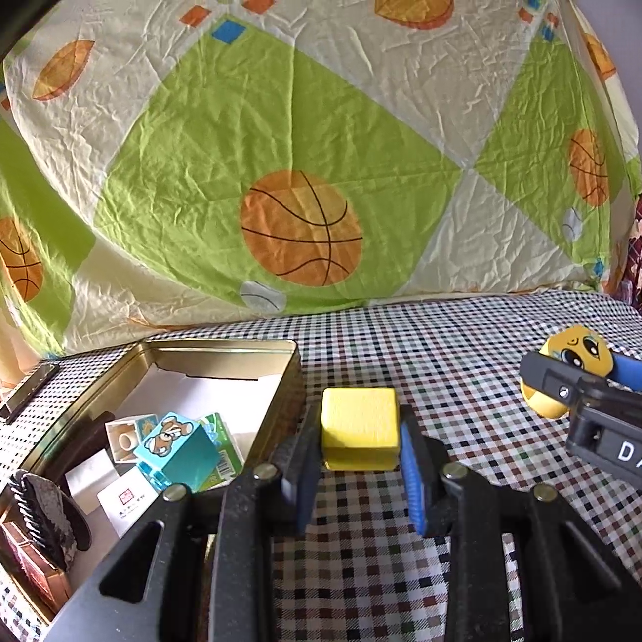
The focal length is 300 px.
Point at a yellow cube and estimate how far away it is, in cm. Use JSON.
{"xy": [361, 437], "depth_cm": 10.1}
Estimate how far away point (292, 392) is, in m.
0.229
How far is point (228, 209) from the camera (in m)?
0.323
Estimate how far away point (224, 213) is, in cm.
32.3
